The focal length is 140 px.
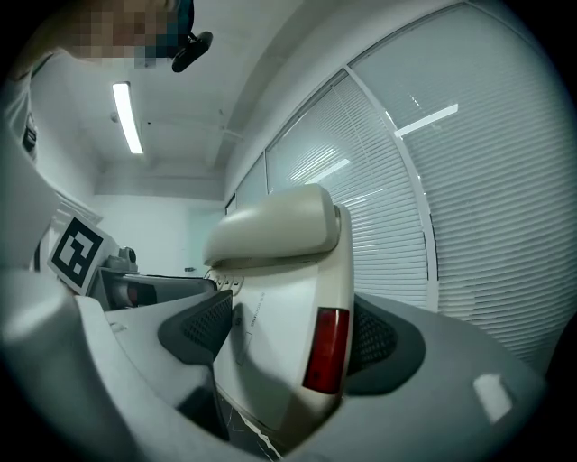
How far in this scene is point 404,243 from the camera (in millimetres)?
480

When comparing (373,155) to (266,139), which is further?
(266,139)

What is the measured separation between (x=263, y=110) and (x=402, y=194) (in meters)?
2.074

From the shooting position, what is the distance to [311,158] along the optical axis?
0.928 meters

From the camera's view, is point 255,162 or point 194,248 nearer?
point 255,162

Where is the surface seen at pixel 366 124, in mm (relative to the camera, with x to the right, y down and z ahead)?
(436, -575, 587)

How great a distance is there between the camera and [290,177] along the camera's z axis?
3.669 ft

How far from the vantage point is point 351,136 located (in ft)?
2.197

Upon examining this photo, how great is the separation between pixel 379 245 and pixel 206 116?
9.735 feet

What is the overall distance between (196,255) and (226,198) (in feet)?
4.782

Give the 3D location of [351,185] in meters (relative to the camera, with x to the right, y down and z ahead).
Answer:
(0.347, -0.236, 0.691)

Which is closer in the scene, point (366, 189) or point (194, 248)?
point (366, 189)

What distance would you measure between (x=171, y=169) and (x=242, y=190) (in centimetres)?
221.4

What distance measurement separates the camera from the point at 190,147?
2.319m

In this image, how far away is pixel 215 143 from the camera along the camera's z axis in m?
2.375

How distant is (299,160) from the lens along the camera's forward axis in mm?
1030

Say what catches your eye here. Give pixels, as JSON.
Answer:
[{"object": "red panel", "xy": [326, 346]}]

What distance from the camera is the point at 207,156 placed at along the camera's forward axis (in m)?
2.704
